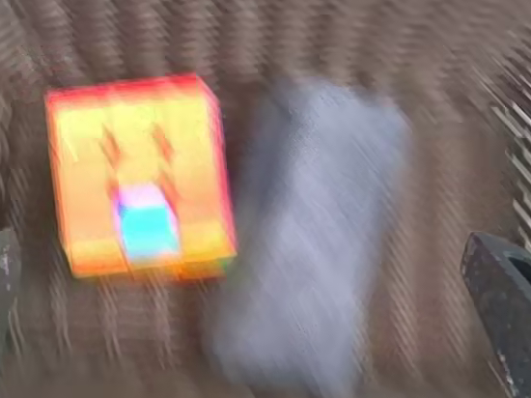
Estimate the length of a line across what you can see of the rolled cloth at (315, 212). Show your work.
Actual size ≈ 12.1 cm
Edges: (274, 385), (345, 87)
Size in pixels = sqrt((345 - 274)^2 + (385 - 87)^2) = 306 px
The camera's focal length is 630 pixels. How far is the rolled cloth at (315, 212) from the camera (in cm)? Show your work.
Distance = focal length * actual size / size in pixels = 630 * 12.1 / 306 = 24.9 cm
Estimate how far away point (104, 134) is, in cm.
23.4
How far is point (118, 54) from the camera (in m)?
0.283
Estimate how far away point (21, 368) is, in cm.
25.6
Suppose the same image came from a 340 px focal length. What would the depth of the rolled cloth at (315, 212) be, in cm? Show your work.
Distance = focal length * actual size / size in pixels = 340 * 12.1 / 306 = 13.4 cm
